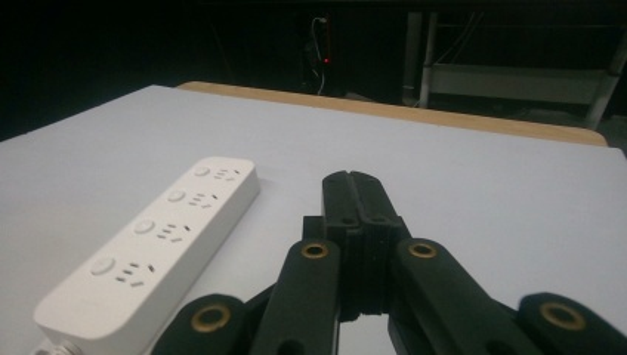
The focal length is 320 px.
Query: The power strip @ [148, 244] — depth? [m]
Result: 0.25
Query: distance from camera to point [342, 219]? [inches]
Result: 3
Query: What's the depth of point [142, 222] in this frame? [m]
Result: 0.27
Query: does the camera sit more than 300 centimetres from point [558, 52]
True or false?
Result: false
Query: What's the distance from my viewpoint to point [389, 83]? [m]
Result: 2.17
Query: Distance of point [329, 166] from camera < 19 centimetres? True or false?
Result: false
